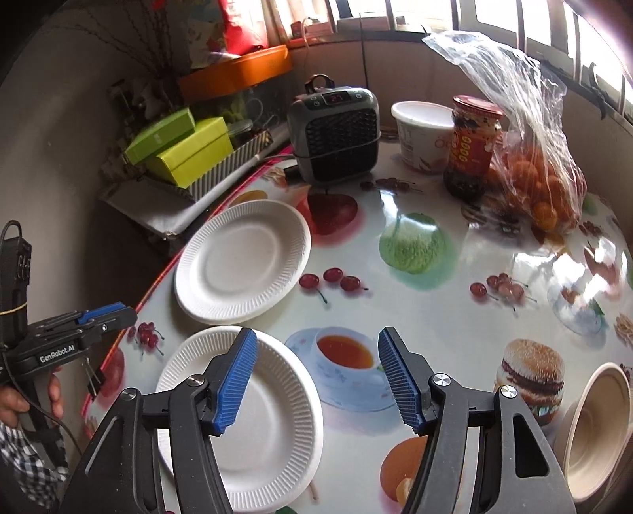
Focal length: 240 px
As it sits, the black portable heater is 13.6 cm tall.
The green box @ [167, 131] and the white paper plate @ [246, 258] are 31.9 cm apart.
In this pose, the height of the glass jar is 13.2 cm.
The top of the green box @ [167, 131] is 14.7 cm above the table.
